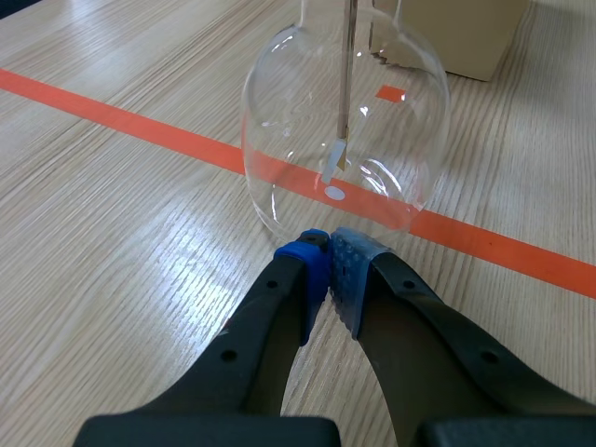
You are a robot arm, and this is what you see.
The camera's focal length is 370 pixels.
Camera-wise, the spot at pixel (223,411) or the spot at pixel (478,221), which is closer?
the spot at pixel (223,411)
Could you estimate how far the spot at pixel (268,171) is from the camera?
about 21.7cm
Which one is closer to the lens, the spot at pixel (156,155) or the spot at pixel (233,223), in this image?
the spot at pixel (233,223)
If I'm looking through this camera, how far away is the spot at pixel (257,33)?
about 33.0cm
How far are the spot at pixel (268,171) and the spot at pixel (257,33) from each other?
about 18.5cm
Where along the depth axis is the spot at pixel (146,268), counting from the camera?
about 18.4cm
What's the spatial distance between the spot at pixel (478,221) and the spot at pixel (233,223)?
about 13.4cm
